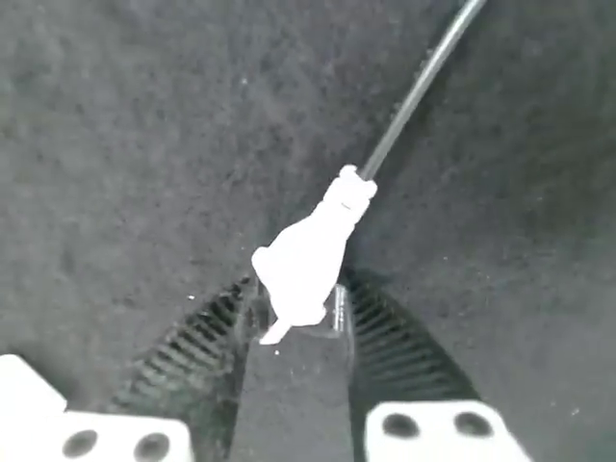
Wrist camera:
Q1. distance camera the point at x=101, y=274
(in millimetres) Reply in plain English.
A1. I'd say 129 millimeters.

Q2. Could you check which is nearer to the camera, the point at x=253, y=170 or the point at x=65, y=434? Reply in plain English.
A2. The point at x=65, y=434, I think.

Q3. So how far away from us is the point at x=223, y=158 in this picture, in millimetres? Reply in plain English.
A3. It's about 108 millimeters away.

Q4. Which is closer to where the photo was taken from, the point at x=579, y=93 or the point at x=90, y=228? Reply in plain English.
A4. Going with the point at x=579, y=93.

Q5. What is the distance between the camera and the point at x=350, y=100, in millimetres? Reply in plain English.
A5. 100 millimeters, roughly.

